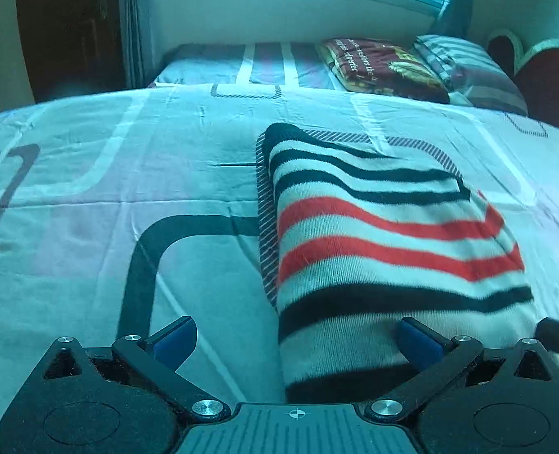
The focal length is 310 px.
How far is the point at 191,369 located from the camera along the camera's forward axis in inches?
7.01

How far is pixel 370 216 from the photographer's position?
0.207 meters

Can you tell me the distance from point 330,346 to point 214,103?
33.9cm

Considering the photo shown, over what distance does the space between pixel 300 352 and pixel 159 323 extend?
0.106 metres

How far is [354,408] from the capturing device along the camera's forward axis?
59 millimetres

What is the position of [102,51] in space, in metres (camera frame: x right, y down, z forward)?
(-1.098, -1.091, 1.419)

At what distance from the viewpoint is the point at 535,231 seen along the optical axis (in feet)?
0.864

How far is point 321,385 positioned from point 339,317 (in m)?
0.036

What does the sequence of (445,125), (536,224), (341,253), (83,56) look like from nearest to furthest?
(341,253) < (536,224) < (445,125) < (83,56)

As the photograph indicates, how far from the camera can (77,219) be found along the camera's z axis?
0.782 ft

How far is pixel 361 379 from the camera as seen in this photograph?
0.130 metres

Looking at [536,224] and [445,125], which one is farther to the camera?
[445,125]

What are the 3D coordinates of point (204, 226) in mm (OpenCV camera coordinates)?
(-64, -1, 254)

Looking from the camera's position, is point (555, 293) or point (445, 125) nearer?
point (555, 293)

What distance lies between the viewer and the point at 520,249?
24.3cm

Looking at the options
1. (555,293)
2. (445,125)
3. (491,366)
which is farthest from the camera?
(445,125)

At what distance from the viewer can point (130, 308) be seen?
20.0 centimetres

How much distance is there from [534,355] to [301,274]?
12.8cm

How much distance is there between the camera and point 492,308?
0.547 ft

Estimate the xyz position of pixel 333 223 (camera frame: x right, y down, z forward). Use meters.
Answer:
(0.033, -0.002, 0.187)

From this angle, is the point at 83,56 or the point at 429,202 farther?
the point at 83,56

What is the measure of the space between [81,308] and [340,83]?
1.213m

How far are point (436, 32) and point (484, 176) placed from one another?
1751 millimetres
